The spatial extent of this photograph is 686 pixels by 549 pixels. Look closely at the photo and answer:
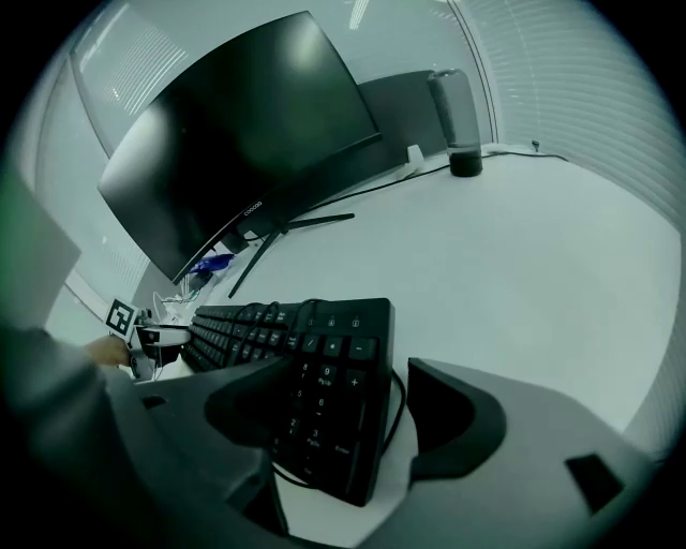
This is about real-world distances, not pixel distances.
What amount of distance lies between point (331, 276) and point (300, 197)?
1.036ft

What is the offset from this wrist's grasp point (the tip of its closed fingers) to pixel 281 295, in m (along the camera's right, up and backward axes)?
(-0.093, 0.021, -0.137)

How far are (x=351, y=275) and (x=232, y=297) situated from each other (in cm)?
29.6

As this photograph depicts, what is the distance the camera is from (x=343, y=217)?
31.5 centimetres

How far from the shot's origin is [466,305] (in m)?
0.120

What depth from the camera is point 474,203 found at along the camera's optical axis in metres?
0.189

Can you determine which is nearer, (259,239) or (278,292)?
(278,292)

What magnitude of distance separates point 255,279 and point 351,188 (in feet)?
1.127

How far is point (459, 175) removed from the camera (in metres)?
0.248

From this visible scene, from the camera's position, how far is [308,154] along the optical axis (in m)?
0.268

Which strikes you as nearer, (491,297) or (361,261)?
(491,297)

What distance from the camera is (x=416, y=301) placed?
14.5cm

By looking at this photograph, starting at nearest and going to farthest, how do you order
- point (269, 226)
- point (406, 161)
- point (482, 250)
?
1. point (482, 250)
2. point (406, 161)
3. point (269, 226)

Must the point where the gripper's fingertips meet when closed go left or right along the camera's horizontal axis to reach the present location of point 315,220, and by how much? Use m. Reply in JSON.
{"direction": "left", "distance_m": 0.058}

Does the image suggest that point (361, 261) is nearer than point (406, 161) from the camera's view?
Yes

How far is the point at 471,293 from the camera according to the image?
0.405ft

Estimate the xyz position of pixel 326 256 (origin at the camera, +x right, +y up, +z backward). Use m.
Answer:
(-0.030, 0.030, -0.258)

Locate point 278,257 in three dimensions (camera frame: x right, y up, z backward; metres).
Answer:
(-0.146, 0.038, -0.338)

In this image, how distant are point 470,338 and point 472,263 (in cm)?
7.8

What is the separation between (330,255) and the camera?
0.254 metres

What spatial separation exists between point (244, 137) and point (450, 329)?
417 millimetres

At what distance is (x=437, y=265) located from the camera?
0.517 feet

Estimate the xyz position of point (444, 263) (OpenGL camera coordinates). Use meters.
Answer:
(0.105, 0.013, -0.155)

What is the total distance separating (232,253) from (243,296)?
0.309 m

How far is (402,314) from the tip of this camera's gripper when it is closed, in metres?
0.073

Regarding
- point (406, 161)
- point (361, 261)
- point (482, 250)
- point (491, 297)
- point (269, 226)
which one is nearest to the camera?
point (491, 297)
